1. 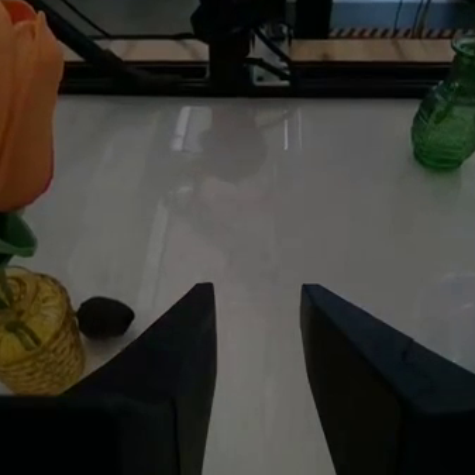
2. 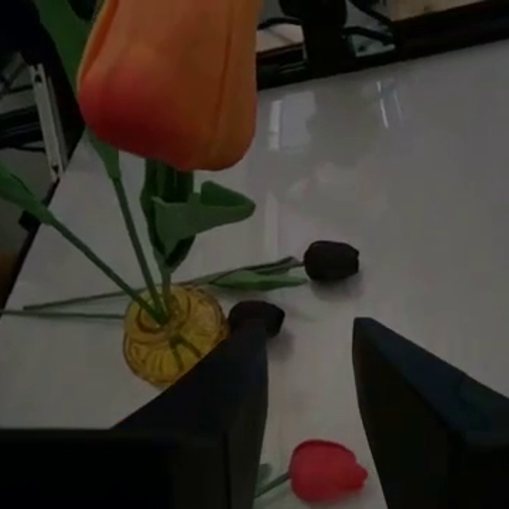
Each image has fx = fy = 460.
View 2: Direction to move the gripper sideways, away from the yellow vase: right.
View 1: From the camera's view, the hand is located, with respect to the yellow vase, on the right.
